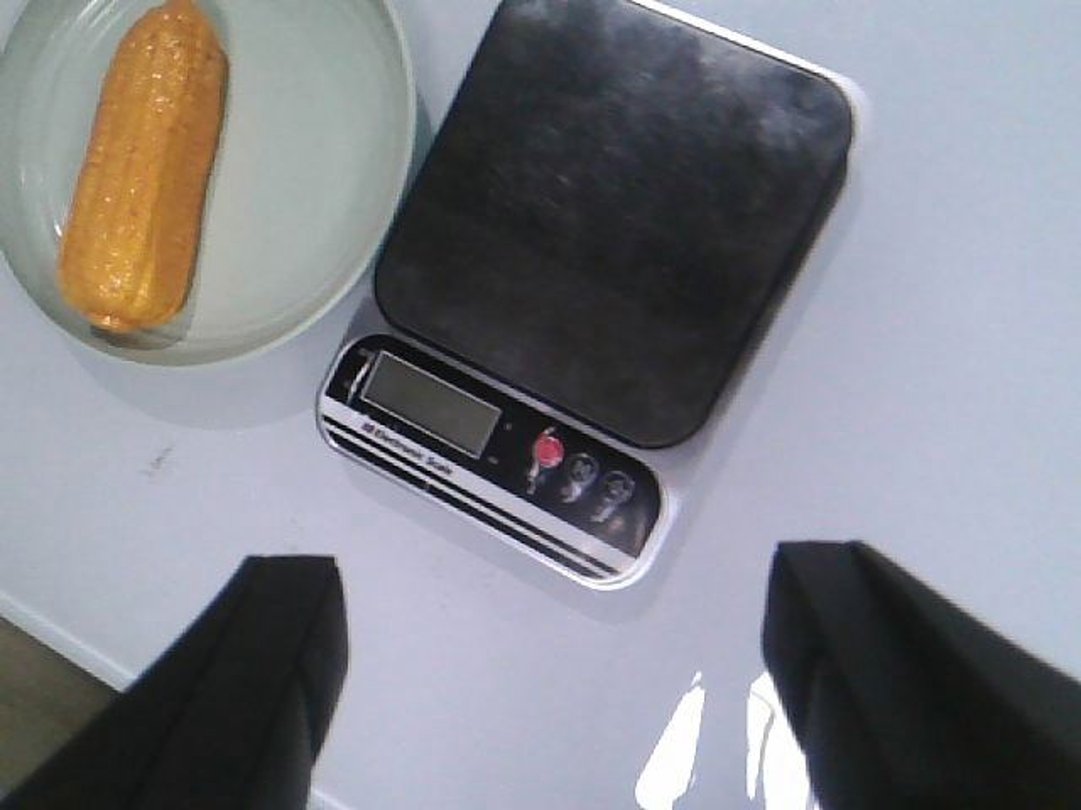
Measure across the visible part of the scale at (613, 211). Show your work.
True span ~ 13.7 cm
Opposite edges: (414, 185), (750, 350)
Span in the image = sqrt((750 - 414)**2 + (350 - 185)**2) = 374 px
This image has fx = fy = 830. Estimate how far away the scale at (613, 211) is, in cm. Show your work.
Depth = focal length * true span / span in the image = 830 * 13.7 / 374 = 30.4 cm
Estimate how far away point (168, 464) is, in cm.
36.9
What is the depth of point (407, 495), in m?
0.347
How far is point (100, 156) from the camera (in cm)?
33.2
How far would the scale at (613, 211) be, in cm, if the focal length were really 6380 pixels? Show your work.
Depth = focal length * true span / span in the image = 6380 * 13.7 / 374 = 233.7 cm
